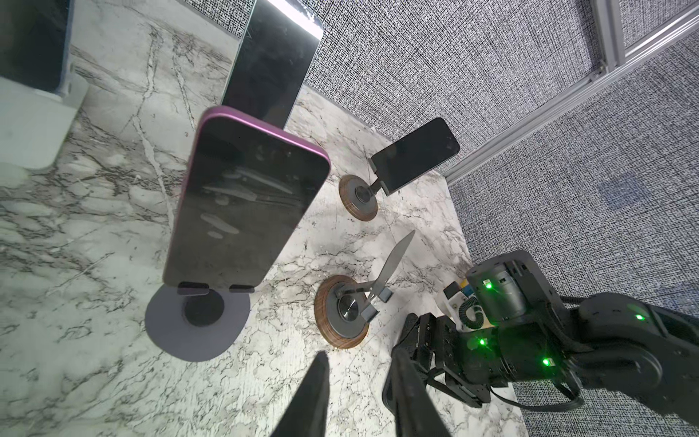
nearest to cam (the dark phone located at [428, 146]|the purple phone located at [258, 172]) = the purple phone
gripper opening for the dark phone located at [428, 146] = 6.7 centimeters
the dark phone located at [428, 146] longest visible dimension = 14.5 centimeters
